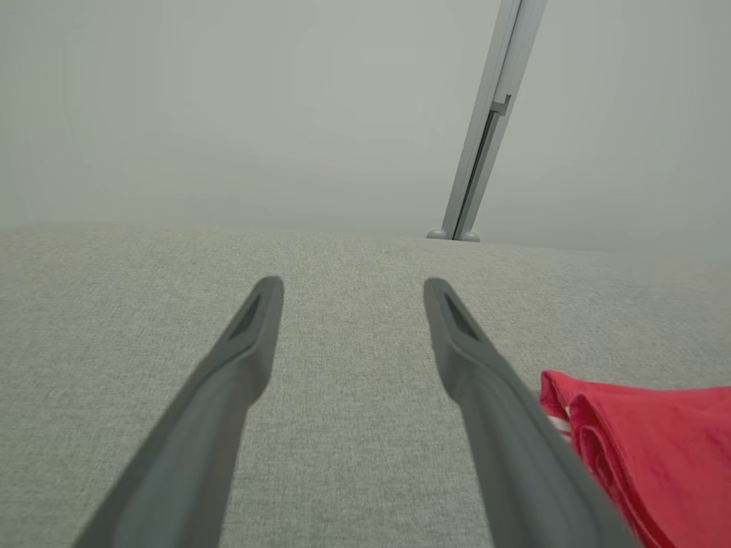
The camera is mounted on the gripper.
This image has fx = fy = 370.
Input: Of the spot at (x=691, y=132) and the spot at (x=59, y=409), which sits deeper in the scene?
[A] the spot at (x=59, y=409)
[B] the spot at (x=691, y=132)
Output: B
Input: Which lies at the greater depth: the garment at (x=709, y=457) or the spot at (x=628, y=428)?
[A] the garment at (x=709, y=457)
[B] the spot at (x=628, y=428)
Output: A
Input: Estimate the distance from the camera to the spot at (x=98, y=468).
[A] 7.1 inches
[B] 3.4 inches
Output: A
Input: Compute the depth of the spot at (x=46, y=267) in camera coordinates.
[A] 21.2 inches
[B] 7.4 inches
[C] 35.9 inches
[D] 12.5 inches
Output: D
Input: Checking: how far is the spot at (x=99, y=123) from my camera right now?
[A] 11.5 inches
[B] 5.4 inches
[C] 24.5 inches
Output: C
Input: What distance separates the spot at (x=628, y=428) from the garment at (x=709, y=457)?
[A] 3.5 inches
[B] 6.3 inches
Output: A
